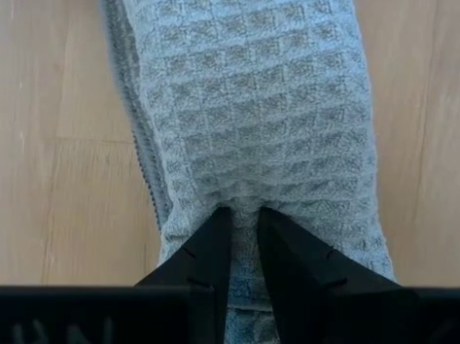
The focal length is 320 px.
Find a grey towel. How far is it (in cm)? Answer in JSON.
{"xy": [240, 64], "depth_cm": 9.0}
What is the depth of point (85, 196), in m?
0.12
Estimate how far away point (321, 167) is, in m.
0.09
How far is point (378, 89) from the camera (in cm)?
9.8
